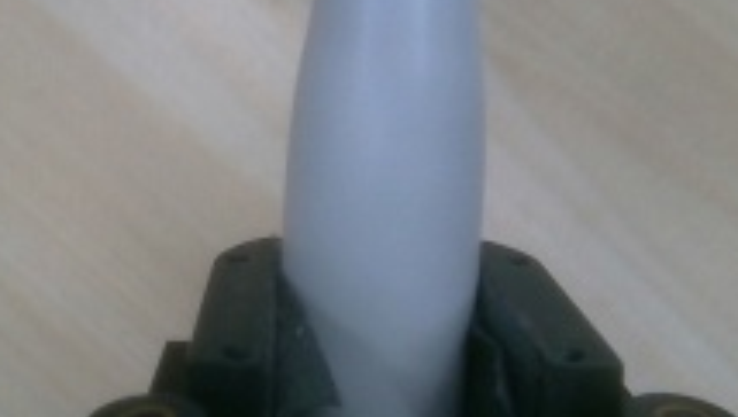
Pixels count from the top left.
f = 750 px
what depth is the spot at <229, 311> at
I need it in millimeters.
81 millimetres

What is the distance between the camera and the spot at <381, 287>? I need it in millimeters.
85 millimetres

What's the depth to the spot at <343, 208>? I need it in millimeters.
84 millimetres

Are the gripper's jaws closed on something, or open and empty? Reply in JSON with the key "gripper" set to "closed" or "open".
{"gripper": "closed"}

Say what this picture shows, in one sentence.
A smooth, pale grey, tapered object sits between the two dark jaws of a gripper, in front of a light wood-look surface.

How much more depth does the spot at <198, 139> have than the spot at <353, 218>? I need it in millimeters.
96 millimetres

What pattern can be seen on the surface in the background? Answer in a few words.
pale, streaky wood grain

